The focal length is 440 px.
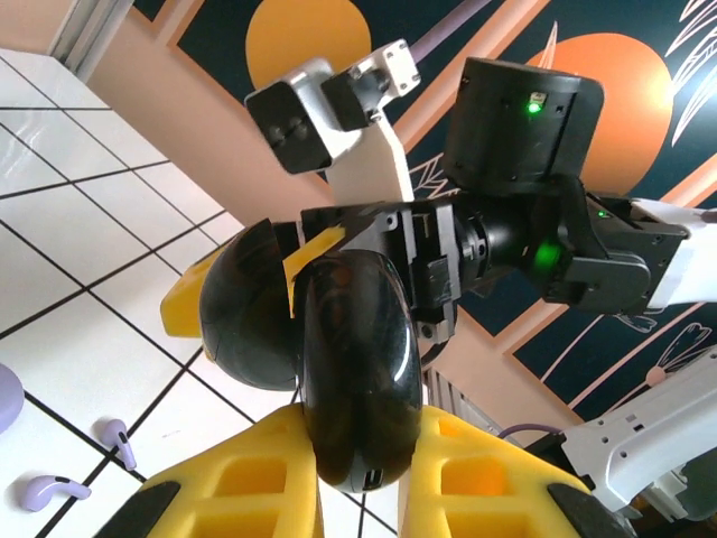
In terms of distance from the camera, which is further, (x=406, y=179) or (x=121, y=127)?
(x=121, y=127)

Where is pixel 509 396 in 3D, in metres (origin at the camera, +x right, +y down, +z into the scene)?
(0.261, 0.213, 0.754)

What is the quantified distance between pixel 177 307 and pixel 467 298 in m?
0.583

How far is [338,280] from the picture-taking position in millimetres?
75

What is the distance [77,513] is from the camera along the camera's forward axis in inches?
9.37

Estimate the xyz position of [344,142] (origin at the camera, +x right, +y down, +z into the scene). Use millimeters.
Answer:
(-5, -55, 190)

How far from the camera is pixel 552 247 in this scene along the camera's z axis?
9.59 inches

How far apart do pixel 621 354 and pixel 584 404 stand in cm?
10.5

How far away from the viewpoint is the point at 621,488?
38.0cm

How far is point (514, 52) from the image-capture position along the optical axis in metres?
0.585

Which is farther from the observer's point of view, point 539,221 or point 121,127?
point 121,127

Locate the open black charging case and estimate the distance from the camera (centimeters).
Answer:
(357, 370), 6.5 centimeters

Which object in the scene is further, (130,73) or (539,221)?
(130,73)

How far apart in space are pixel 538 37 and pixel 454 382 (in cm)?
53.4

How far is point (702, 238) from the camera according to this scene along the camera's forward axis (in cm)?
25.9

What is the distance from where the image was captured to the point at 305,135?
18.8 cm

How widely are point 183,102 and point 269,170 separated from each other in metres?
0.161

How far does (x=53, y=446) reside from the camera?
0.253m
